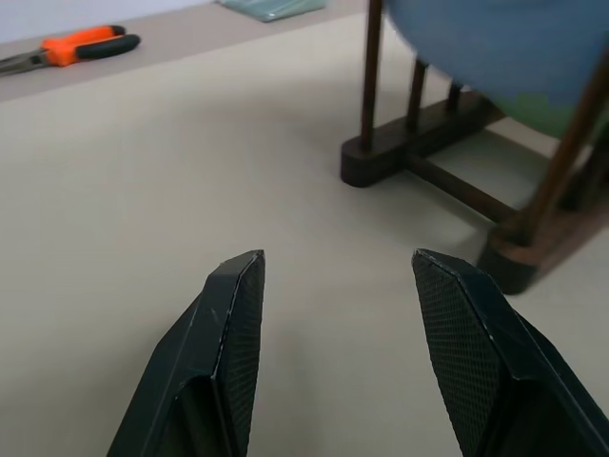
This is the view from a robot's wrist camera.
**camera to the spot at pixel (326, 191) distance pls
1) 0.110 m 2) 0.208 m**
2

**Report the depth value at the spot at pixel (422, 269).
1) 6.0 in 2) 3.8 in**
2

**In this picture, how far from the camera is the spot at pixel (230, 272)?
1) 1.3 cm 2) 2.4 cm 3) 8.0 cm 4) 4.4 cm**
3

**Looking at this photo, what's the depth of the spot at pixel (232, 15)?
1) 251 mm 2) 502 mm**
2

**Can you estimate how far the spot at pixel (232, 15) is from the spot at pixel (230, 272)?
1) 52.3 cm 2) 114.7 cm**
1

